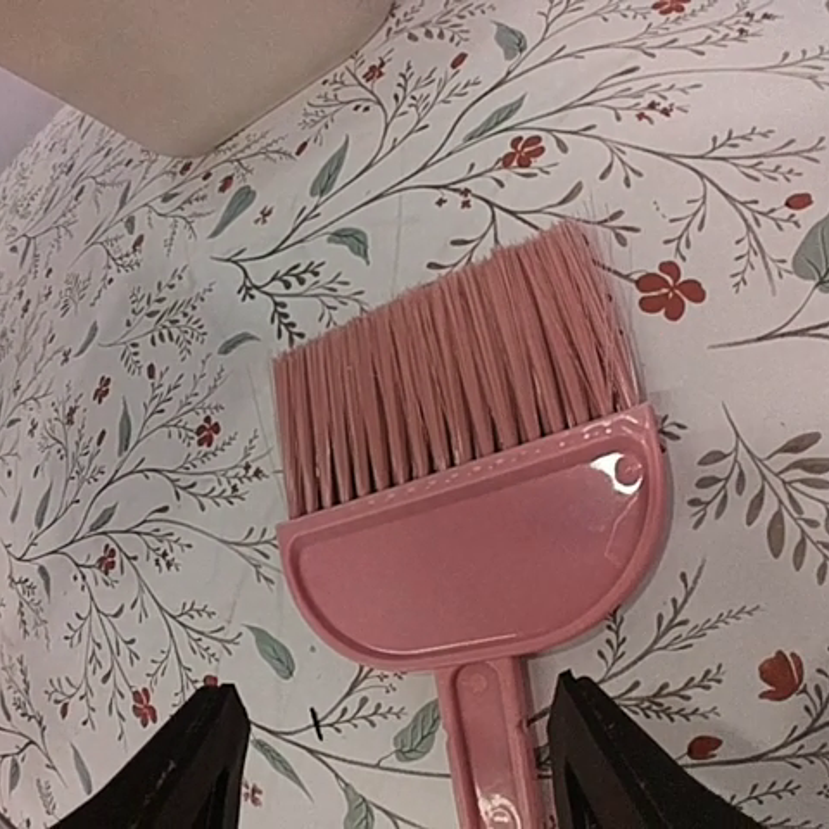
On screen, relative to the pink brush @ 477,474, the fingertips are lower.
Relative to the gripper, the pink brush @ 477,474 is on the right.
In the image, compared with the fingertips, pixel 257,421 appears higher.
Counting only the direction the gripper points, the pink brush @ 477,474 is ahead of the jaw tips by 7.0 cm.
